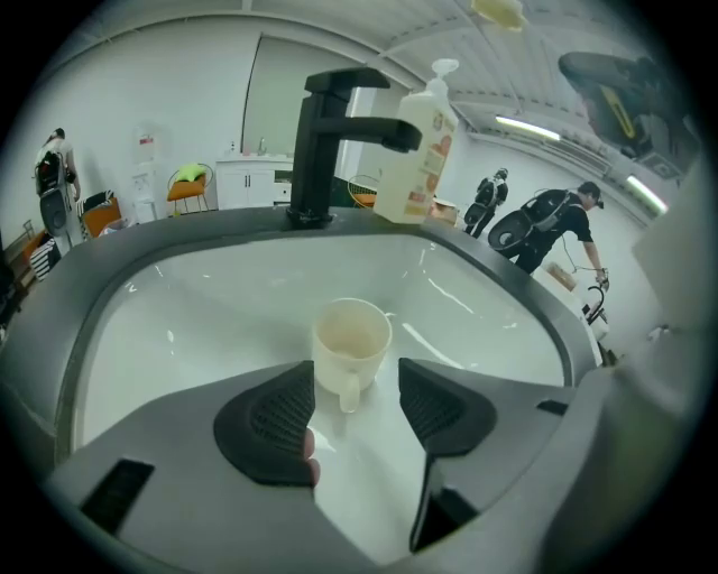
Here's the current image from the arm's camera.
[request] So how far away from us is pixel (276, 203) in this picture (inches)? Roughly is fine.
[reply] 73 in
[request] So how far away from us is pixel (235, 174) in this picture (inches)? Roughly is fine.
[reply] 54 in
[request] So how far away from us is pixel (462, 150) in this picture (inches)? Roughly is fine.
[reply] 124 in
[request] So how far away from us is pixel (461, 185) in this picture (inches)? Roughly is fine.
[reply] 145 in
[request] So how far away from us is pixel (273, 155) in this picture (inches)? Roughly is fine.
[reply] 72 in
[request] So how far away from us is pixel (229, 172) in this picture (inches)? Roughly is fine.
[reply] 53 in
